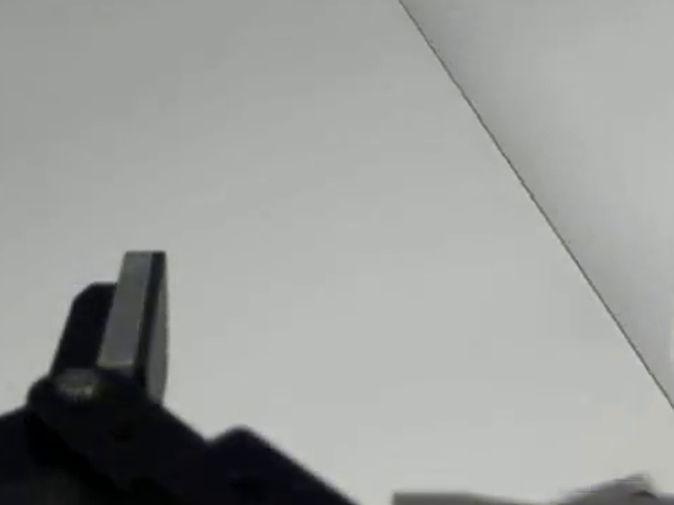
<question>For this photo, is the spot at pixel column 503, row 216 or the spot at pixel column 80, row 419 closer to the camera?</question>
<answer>spot at pixel column 80, row 419</answer>
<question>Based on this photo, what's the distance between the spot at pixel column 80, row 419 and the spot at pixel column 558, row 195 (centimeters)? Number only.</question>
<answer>57.0</answer>
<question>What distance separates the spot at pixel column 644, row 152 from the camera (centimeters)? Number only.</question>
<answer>64.8</answer>
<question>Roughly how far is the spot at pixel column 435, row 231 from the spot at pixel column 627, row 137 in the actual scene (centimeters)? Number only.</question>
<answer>14.5</answer>
